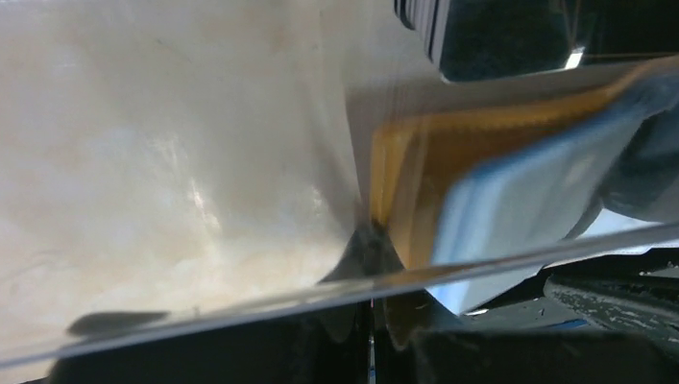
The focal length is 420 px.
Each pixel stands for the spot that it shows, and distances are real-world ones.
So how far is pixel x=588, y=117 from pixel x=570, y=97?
They're about 0.008 m apart.

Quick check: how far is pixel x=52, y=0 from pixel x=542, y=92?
~0.108 m

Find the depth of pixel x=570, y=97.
The camera is 0.108 m from pixel x=570, y=97.

